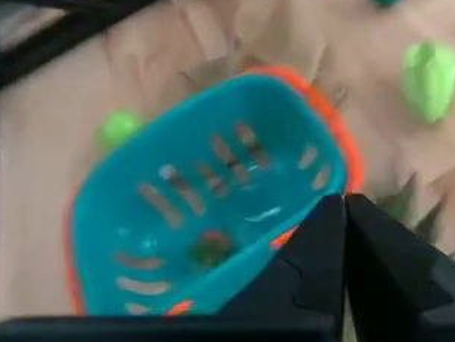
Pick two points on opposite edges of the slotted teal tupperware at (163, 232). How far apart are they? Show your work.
Real size ≈ 22.5 cm
Endpoints: (80, 306), (307, 106)
Size in the image = √((307 − 80)² + (306 − 106)²) = 303 px
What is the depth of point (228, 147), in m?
0.47
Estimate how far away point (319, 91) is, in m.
0.50
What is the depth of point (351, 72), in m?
0.51
